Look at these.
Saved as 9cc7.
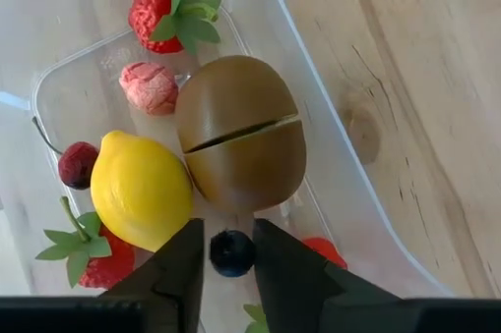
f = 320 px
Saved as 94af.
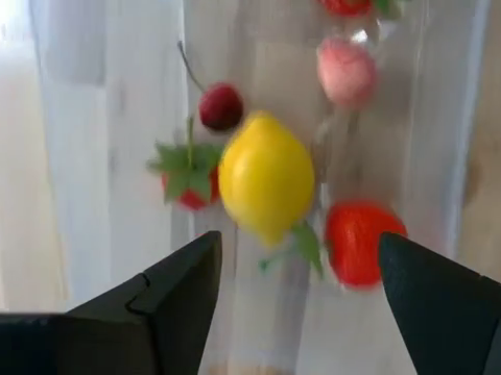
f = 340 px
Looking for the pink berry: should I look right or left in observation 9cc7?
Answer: Left
